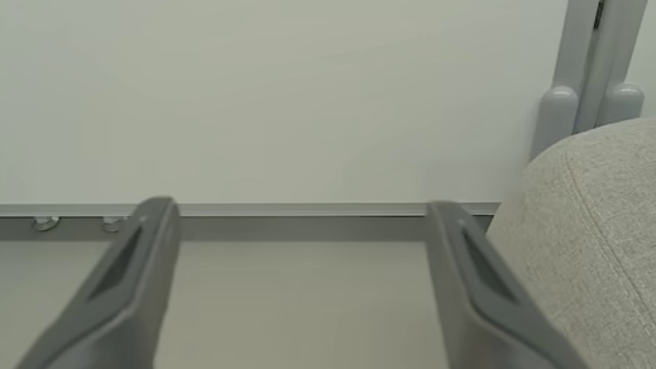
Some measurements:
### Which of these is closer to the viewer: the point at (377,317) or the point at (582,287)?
point at (582,287)

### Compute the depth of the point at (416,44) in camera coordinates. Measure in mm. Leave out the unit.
650

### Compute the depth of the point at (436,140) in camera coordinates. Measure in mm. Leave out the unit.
714

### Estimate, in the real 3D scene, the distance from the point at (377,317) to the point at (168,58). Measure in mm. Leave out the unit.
369

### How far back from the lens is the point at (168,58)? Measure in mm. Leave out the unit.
657

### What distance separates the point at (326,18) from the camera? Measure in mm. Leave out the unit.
633

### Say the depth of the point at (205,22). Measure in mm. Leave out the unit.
634

